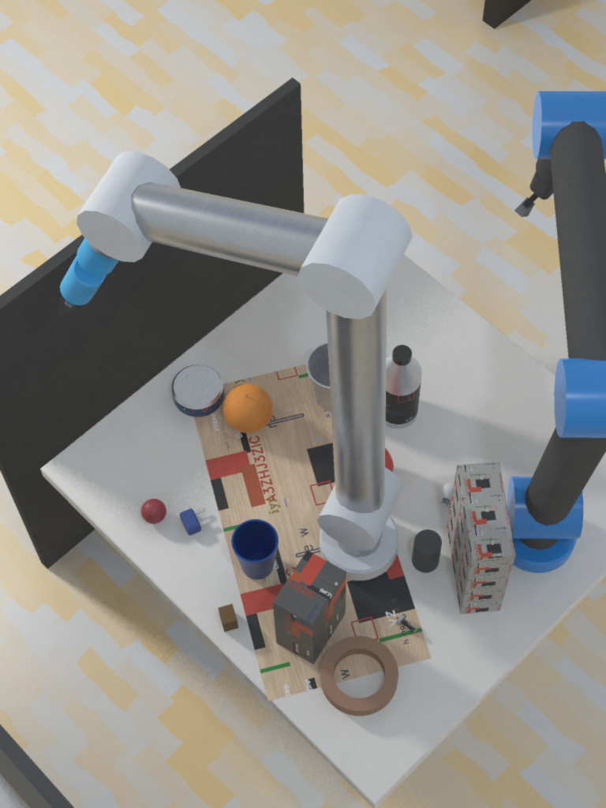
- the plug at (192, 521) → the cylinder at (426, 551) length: 1.2 feet
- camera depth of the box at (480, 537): 6.6 feet
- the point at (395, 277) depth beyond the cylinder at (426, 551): 1.1 feet
